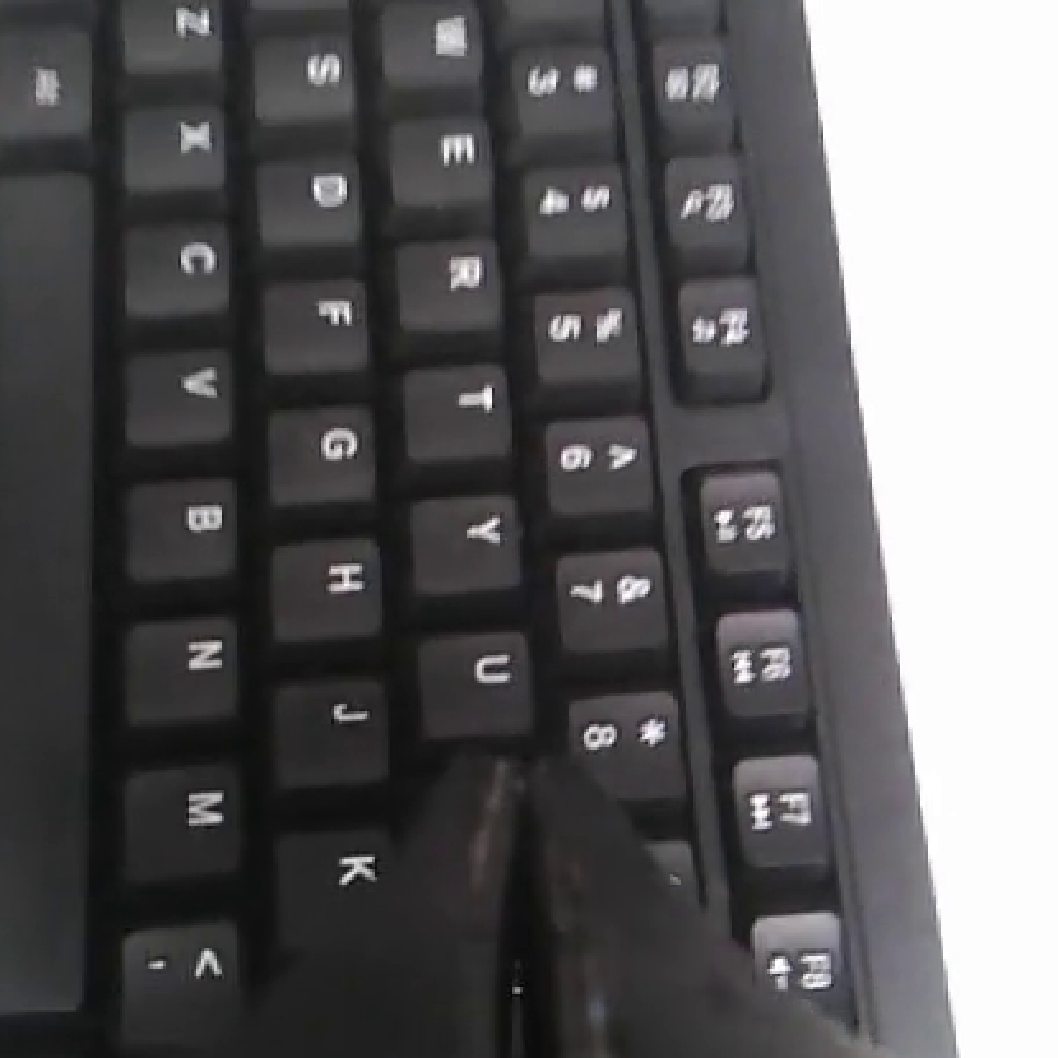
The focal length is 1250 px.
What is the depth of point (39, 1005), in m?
0.155
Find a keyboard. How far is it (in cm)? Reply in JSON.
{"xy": [350, 406], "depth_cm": 17.5}
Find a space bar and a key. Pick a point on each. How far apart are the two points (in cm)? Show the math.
Space bar: pixel (24, 814), depth ~ 16.1 cm
Key: pixel (182, 970), depth ~ 15.5 cm
Difference in the image plane ~ 2.8 cm
Depth difference = 16.1 - 15.5 = 0.6 cm
Distance = sqrt(difference in the image plane**2 + depth difference**2) = sqrt(2.8**2 + 0.6**2) = 2.9 cm
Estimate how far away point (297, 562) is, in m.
0.168
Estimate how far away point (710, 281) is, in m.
0.179
